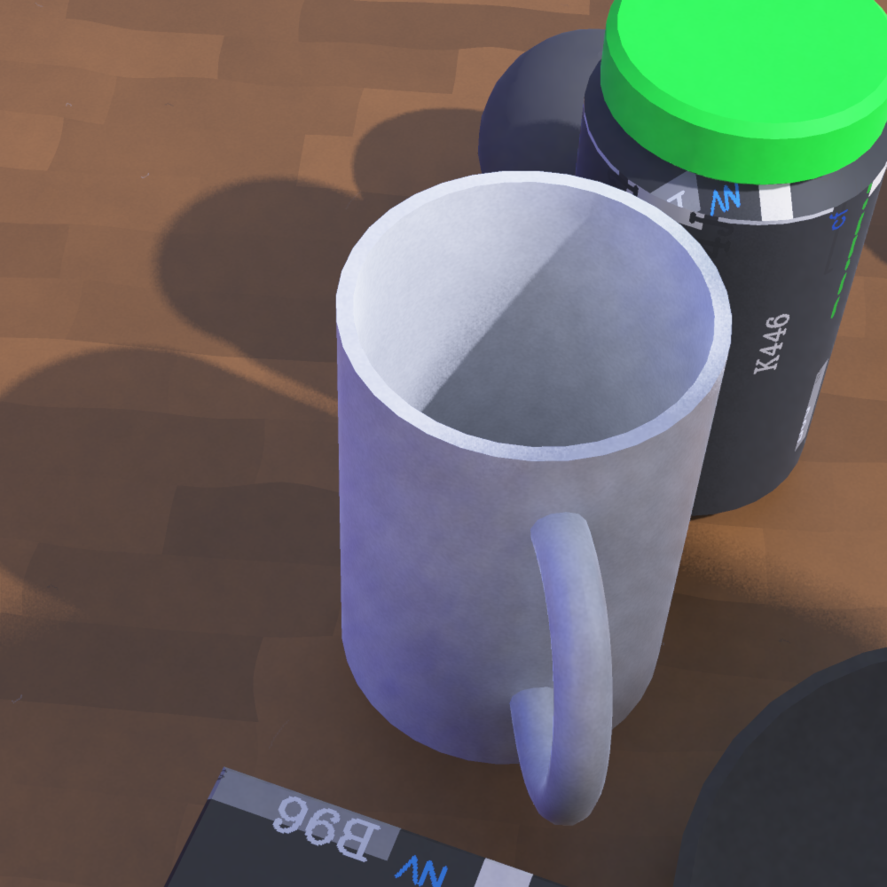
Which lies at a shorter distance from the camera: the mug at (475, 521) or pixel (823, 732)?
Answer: the mug at (475, 521)
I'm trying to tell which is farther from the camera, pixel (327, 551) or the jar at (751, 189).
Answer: pixel (327, 551)
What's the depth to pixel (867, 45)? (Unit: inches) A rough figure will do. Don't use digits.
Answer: fourteen inches
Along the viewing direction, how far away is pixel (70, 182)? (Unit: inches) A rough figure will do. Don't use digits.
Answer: nineteen inches
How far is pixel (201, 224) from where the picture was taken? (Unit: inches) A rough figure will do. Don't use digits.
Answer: nineteen inches
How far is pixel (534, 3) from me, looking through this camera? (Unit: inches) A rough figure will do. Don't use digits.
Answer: twenty-one inches
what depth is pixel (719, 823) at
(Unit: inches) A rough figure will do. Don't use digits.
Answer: fourteen inches
